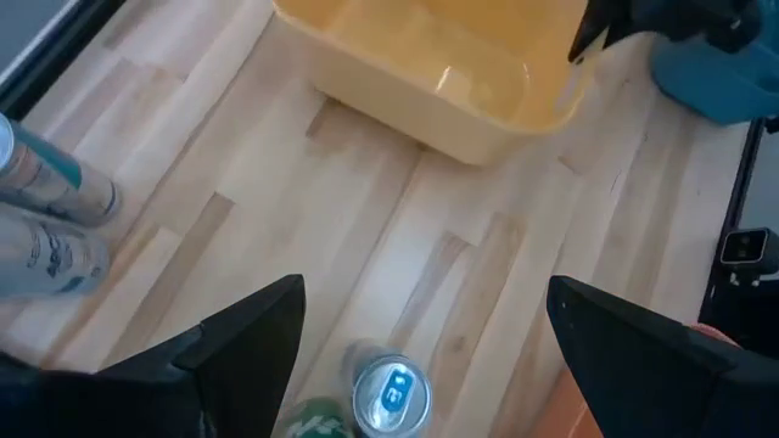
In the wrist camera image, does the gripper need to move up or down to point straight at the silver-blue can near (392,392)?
down
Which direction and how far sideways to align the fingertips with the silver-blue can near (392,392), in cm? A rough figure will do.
left 1 cm
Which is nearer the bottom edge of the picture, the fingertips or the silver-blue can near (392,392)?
the silver-blue can near (392,392)
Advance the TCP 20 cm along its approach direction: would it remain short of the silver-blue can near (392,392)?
nope
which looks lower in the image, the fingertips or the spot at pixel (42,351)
the spot at pixel (42,351)
